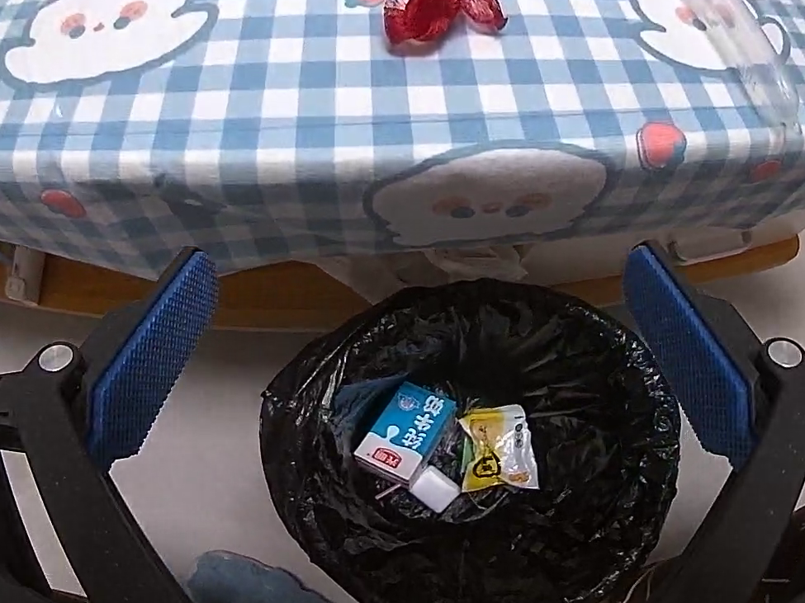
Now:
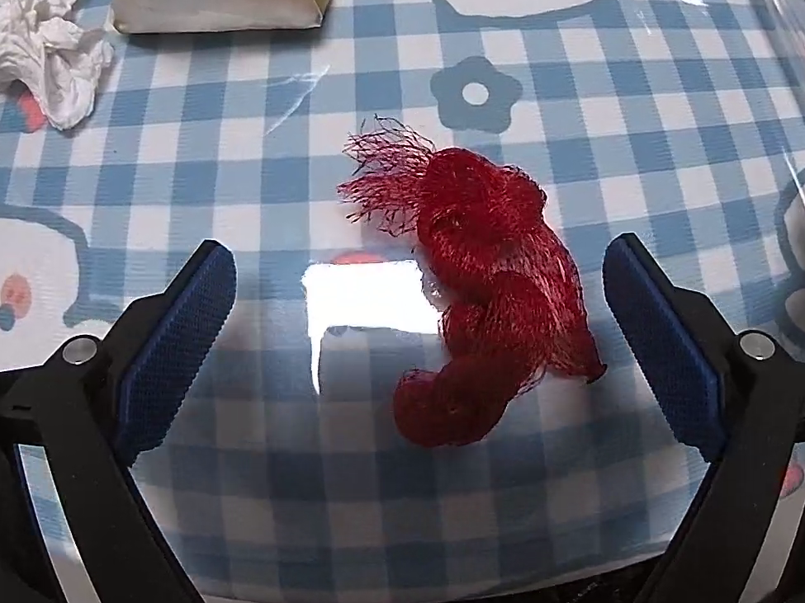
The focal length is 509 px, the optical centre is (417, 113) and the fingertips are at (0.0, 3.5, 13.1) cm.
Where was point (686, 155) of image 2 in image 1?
out of view
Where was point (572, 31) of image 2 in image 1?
out of view
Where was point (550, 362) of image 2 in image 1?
[471, 7]
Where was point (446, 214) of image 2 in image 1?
out of view
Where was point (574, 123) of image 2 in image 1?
out of view
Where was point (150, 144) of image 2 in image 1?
out of view
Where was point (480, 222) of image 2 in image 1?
out of view
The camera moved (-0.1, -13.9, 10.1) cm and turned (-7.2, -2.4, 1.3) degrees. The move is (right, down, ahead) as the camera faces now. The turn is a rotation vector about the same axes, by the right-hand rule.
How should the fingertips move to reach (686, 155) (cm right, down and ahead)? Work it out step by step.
Match in image 1: out of view, so can't triangulate
Depth ≈ 15.7 cm
Right of the camera ≈ 9.2 cm
Down from the camera ≈ 1.4 cm
Offset = (right, down, depth) − fingertips = (9.2, 1.4, 15.7) − (0.0, 3.5, 13.1) = (9.2, -2.1, 2.6) cm
Between the fingers? no
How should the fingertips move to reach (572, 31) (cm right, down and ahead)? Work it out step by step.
Match in image 1: out of view, so can't triangulate
Depth ≈ 18.1 cm
Right of the camera ≈ 5.7 cm
Down from the camera ≈ -3.0 cm
Offset = (right, down, depth) − fingertips = (5.7, -3.0, 18.1) − (0.0, 3.5, 13.1) = (5.7, -6.5, 5.0) cm
Between the fingers? no
